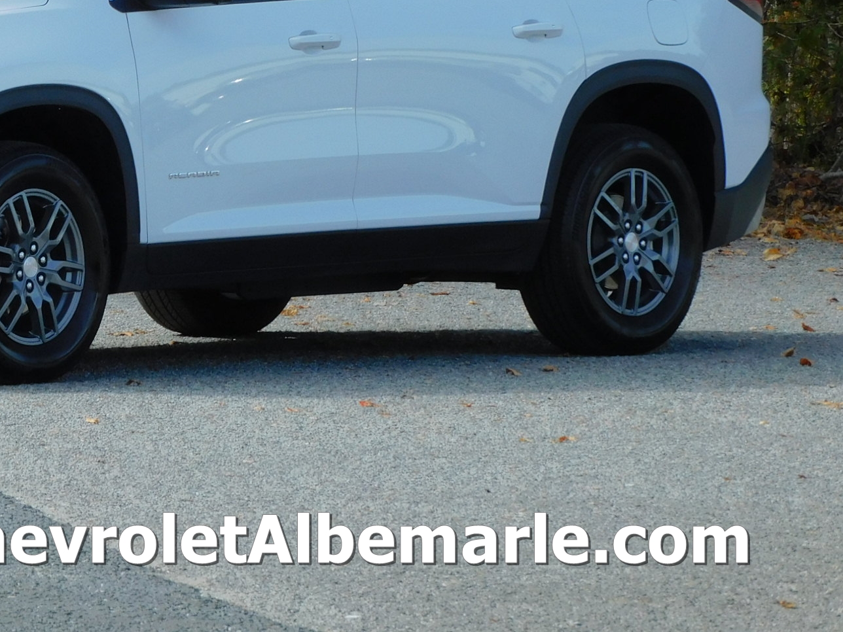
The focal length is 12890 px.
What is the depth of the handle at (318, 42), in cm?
4189.7
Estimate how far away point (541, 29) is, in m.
42.684
